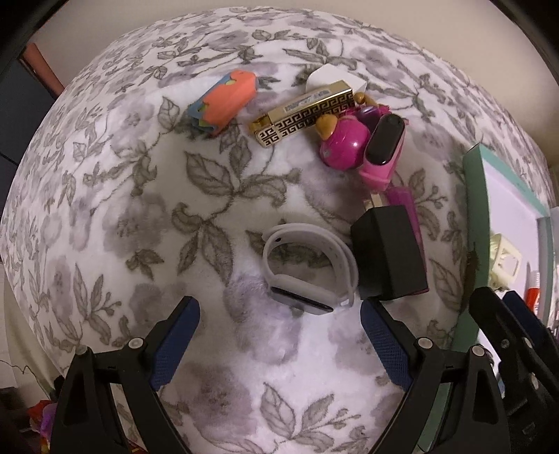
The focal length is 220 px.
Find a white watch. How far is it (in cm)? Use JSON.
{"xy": [290, 290], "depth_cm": 10.5}
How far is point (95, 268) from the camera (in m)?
0.138
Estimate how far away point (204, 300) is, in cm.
13.4
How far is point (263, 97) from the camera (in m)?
0.168
